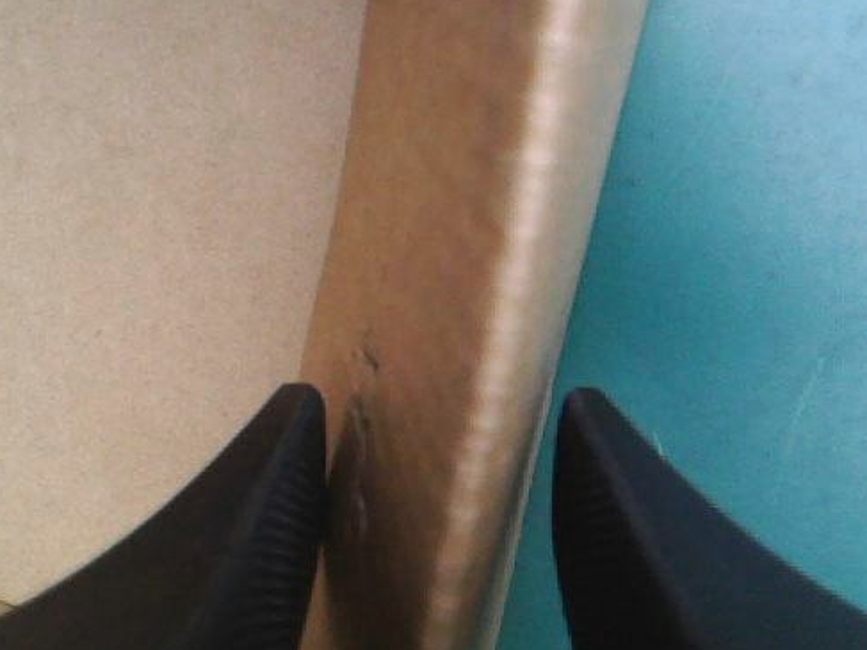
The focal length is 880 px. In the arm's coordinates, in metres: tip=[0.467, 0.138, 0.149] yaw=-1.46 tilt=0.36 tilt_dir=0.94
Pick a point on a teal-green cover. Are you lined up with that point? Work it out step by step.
Teal-green cover: pixel (825, 189)
Spot straight below the gripper: (440, 449)
Error right in the image ≈ 0.057 m
Error up in the image ≈ 0.034 m
Image right, in the arm's axes = (cos(yaw), sin(yaw)) = (cos(-1.46), sin(-1.46)) = (0.111, -0.994)
Image up, in the arm's axes = (-sin(yaw), cos(yaw)) = (0.994, 0.111)
Move = error right · image right + error up · image up = 0.057 · (0.111, -0.994) + 0.034 · (0.994, 0.111) = (0.040, -0.053) m
New position = tip + move = (0.467, 0.138) + (0.040, -0.053) = (0.507, 0.085) m
Length of the move = √(0.040² + (-0.053)²) = 0.066 m
Lined up (within 0.02 m)? 0.066 ≥ 0.02, so no
